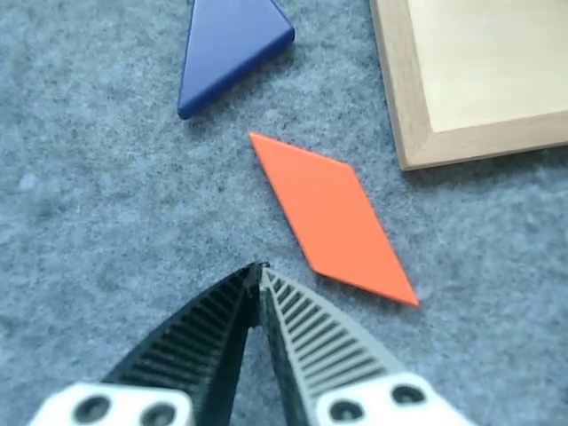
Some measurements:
What's the distance to the square wooden tray at column 404, row 106 from the camera position, in mm? Roughly is fine. Reply in plain English.
About 124 mm from the camera.

What's the distance to the surface at column 501, row 208 from the camera position, in mm? Roughly is fine. Reply in plain English.
About 130 mm from the camera.

What's the distance to the orange parallelogram at column 333, row 217 from the camera position, in mm? Roughly is fine. Reply in plain English.
About 123 mm from the camera.

What's the distance to the surface at column 492, row 140 from the camera position, in mm? Roughly is fine. Reply in plain English.
About 123 mm from the camera.

What's the distance to the surface at column 174, row 192 from the camera position, in mm? Roughly is fine. Reply in plain English.
About 134 mm from the camera.

What's the distance to the purple triangle at column 226, row 40 from the camera position, in mm? Roughly is fine. Reply in plain English.
About 127 mm from the camera.

Depth estimate for the surface at column 524, row 361, please. [mm] Roughly is fine. Reply in plain English.
Depth: 128 mm.

Camera distance of the surface at column 170, row 67, in mm? Roughly is fine. Reply in plain English.
Maybe 136 mm.

